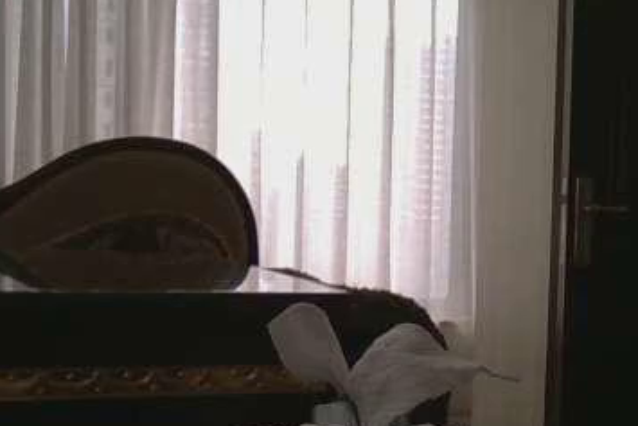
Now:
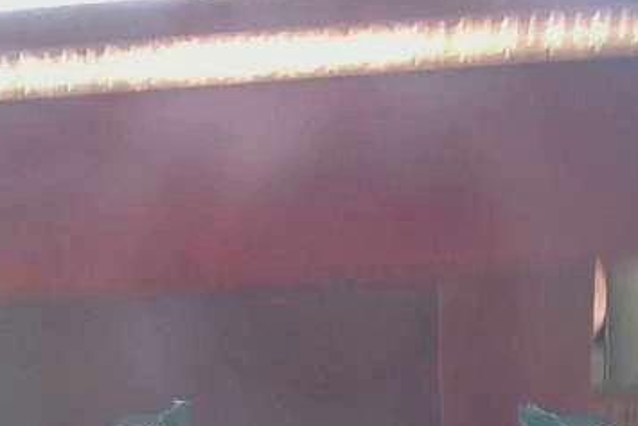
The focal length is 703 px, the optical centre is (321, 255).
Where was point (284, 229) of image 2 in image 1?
out of view
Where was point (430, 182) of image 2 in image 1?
out of view
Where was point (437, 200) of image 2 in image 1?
out of view
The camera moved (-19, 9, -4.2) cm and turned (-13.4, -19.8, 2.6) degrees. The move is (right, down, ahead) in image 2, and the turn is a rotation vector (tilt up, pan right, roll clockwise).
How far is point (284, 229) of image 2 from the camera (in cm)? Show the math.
Match in image 1: out of view, so can't triangulate
Estimated depth ≈ 39.8 cm
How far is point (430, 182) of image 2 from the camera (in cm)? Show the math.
Match in image 1: out of view, so can't triangulate
Estimated depth ≈ 38.7 cm
